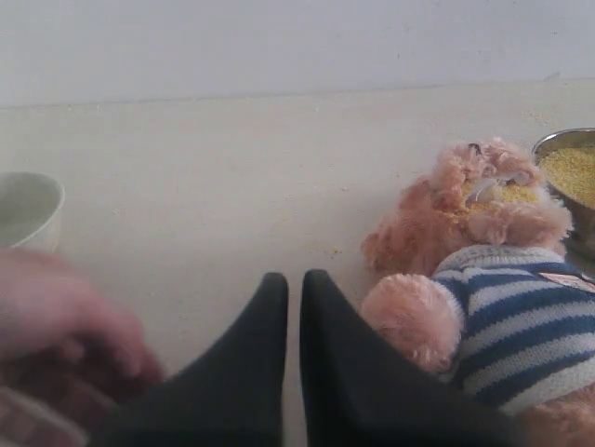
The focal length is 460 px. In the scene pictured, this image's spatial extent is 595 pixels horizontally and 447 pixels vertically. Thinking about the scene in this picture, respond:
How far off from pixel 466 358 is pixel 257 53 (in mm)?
495

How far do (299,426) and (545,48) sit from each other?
0.570 m

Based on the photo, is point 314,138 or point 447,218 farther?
point 314,138

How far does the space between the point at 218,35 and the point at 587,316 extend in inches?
20.62

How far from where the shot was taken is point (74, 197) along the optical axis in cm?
47.1

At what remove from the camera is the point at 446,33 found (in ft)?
1.938

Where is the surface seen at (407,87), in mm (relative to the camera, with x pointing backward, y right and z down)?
(-638, 155, -160)

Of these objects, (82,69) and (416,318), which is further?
(82,69)

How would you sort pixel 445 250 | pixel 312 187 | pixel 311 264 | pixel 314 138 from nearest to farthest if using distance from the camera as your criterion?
pixel 445 250 < pixel 311 264 < pixel 312 187 < pixel 314 138

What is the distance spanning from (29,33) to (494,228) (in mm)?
617

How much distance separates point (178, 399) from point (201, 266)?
1.059ft

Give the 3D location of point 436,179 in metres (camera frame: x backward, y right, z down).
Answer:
(-0.300, 0.092, -0.015)

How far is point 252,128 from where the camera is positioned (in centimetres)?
57.3

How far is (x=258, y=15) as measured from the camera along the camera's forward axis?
1.899 ft

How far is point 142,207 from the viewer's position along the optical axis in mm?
451

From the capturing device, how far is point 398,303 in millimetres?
215

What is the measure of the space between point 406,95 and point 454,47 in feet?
0.270

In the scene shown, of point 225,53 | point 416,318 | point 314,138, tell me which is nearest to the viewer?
point 416,318

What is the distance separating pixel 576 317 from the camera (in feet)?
0.691

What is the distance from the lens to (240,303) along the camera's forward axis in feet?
1.124

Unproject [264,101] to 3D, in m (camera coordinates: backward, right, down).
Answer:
(-0.638, -0.044, -0.140)

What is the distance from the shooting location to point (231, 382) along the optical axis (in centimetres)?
6.8

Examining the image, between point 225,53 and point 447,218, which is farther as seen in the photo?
point 225,53
